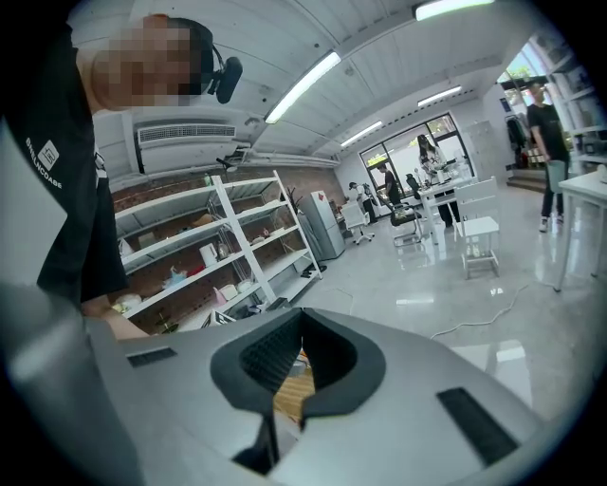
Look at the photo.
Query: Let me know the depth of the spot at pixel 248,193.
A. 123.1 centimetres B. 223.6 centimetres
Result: B.
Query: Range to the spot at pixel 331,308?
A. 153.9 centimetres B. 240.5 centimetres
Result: A.
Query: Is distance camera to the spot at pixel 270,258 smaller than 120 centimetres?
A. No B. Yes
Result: A.
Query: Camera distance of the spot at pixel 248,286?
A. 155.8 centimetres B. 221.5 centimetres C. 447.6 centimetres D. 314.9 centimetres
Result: A.
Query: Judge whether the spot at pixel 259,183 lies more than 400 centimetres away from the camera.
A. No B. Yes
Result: A.
